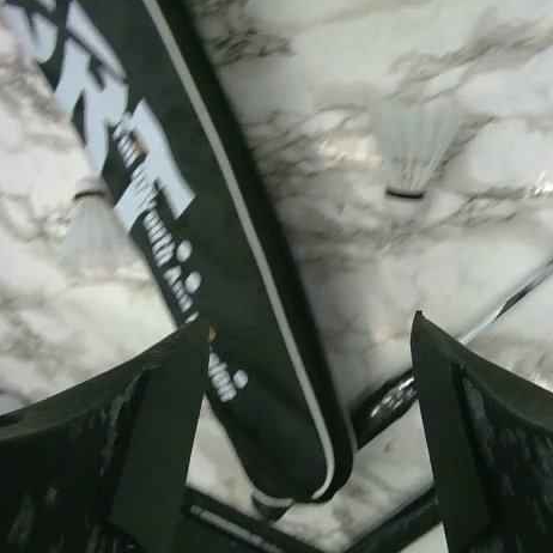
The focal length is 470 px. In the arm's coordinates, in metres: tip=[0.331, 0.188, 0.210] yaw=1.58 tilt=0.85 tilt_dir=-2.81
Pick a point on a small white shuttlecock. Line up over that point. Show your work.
Small white shuttlecock: at (97, 247)
Where the gripper would land: (412, 275)
Error right in the picture ≈ -0.281 m
Error up in the picture ≈ 0.019 m
Picture right, in the arm's axes = (cos(yaw), sin(yaw)) = (cos(1.58), sin(1.58)) = (-0.009, 1.000)
Picture up, in the arm's axes = (-sin(yaw), cos(yaw)) = (-1.000, -0.009)
Move = error right * picture right + error up * picture up = -0.281 * (-0.009, 1.000) + 0.019 * (-1.000, -0.009) = (-0.016, -0.281) m
Goal = tip + move = (0.331, 0.188) + (-0.016, -0.281) = (0.315, -0.093) m
Length of the move = sqrt((-0.016)^2 + (-0.281)^2) = 0.281 m
Lined up before moving (within 0.02 m)? 0.281 >= 0.02, so no
